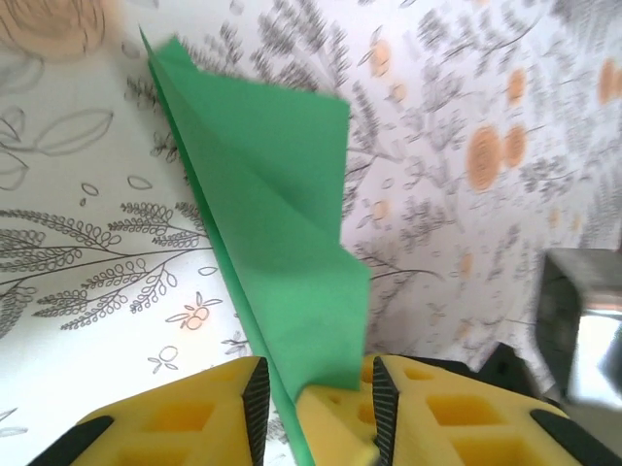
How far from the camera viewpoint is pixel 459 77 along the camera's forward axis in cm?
20.2

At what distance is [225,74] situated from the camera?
0.404 ft

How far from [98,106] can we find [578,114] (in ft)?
1.180

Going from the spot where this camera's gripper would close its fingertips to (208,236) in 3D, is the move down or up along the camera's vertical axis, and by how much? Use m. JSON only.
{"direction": "up", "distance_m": 0.033}

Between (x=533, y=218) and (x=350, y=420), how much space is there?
240mm

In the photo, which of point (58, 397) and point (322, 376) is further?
point (322, 376)

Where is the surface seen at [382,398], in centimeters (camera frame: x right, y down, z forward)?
(1.6, 3.8, 8.6)

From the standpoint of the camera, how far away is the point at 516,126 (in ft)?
0.826

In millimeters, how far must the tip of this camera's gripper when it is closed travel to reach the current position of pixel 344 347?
49

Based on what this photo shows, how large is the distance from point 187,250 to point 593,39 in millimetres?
365

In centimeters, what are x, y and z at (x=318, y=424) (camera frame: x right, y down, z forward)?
(0.1, 7.2, 14.1)

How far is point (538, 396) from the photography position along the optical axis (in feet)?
0.489

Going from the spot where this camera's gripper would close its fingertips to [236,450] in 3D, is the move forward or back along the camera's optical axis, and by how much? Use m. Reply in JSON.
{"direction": "back", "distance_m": 0.029}

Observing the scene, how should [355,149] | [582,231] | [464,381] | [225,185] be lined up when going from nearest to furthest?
[464,381], [225,185], [355,149], [582,231]

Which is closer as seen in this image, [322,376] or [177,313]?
[177,313]

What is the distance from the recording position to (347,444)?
129 millimetres

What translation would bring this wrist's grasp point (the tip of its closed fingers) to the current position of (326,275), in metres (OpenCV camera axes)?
(0.002, -0.020, 0.033)

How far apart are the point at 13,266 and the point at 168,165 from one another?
0.049 m

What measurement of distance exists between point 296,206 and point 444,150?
0.346 feet

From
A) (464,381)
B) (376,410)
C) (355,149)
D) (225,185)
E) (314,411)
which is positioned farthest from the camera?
(355,149)

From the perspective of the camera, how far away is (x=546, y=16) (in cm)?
25.2

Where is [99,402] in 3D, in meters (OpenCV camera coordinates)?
(-0.067, 0.053, 0.117)

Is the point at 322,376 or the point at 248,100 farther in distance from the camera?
the point at 322,376

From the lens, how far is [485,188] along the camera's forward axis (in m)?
0.241

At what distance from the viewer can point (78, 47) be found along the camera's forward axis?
9.8 cm

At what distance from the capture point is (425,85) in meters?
0.186

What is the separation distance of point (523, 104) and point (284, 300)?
0.732 ft
